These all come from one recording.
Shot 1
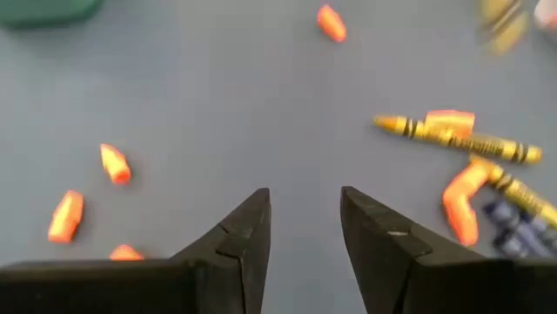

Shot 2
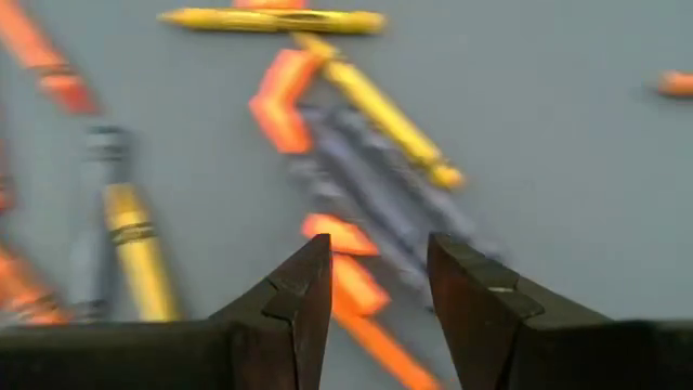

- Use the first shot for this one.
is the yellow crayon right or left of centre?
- right
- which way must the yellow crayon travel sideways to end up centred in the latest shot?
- right
